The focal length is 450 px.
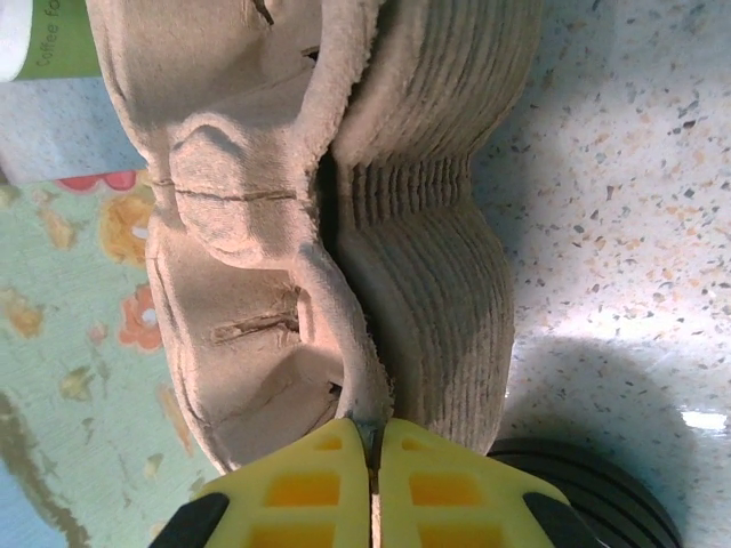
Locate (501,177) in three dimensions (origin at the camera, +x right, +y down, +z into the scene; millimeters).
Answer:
(50, -38, 166)

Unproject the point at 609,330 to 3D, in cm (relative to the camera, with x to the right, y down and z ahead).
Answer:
(8.8, 1.9, 16.1)

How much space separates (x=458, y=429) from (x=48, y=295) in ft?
0.63

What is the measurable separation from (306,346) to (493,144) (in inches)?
3.98

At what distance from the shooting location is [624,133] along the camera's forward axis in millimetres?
140

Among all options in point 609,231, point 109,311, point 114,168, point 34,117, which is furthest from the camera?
point 34,117

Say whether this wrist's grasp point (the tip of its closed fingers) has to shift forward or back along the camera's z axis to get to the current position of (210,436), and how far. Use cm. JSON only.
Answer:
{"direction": "forward", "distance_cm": 5.4}

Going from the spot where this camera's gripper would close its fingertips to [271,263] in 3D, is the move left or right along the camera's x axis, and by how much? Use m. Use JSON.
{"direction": "left", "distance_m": 0.022}

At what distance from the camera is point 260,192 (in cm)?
9.1

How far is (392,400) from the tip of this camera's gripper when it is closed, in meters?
0.01

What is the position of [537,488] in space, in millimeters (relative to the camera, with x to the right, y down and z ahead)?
(24, 30, 63)

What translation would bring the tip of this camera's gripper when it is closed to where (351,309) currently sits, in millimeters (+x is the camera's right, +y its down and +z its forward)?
(-4, -29, -8)

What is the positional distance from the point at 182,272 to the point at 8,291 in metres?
0.11

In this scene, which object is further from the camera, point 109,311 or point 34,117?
point 34,117

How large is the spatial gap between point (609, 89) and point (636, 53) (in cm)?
1.2

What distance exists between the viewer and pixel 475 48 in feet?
0.28

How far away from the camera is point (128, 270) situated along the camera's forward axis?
23.0cm

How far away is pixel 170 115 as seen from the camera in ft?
0.41

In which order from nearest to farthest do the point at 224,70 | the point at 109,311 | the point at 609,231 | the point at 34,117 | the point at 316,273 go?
1. the point at 316,273
2. the point at 224,70
3. the point at 609,231
4. the point at 109,311
5. the point at 34,117

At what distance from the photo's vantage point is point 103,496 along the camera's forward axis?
0.21m

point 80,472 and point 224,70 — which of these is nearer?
point 224,70

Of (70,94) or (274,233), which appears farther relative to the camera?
(70,94)

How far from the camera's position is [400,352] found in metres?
0.09

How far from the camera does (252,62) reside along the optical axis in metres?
0.13

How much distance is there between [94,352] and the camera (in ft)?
0.70

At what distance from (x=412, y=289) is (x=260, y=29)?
95 millimetres

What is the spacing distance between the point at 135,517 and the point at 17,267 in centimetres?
13.2
